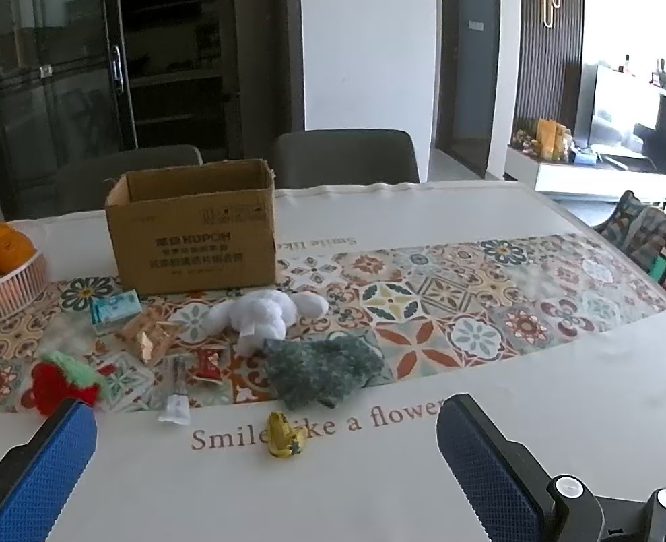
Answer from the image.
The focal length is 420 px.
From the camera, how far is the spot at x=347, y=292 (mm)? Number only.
612
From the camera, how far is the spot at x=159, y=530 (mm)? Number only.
292
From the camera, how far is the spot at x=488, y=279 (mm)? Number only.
659
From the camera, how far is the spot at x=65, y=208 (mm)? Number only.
826
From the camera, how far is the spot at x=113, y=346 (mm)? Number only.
482
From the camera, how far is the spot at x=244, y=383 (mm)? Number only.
452
